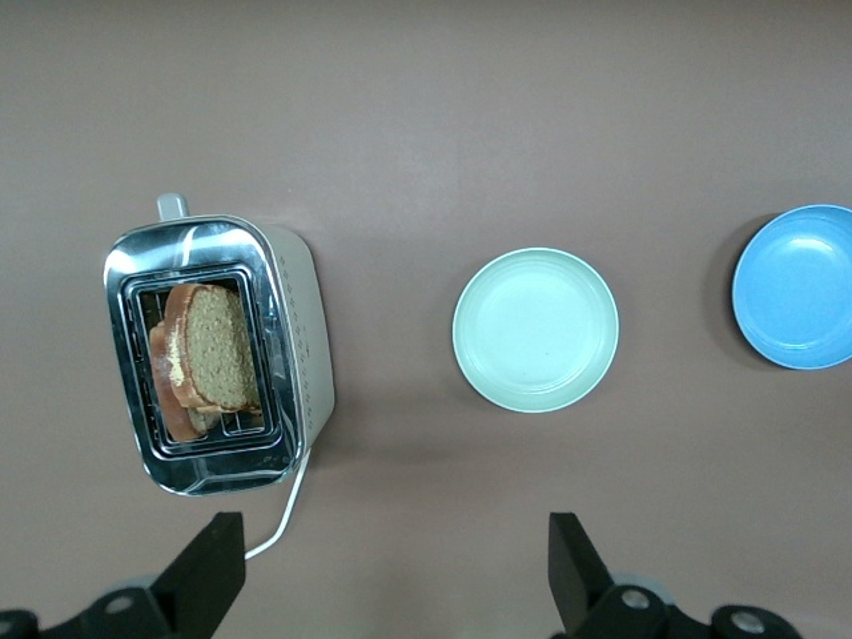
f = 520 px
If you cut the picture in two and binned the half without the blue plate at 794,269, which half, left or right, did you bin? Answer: left
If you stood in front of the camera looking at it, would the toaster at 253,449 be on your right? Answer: yes
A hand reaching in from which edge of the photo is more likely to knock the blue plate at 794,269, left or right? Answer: right
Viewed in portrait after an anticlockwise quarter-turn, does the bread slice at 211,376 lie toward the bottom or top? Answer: bottom
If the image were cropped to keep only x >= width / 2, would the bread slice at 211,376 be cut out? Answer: yes
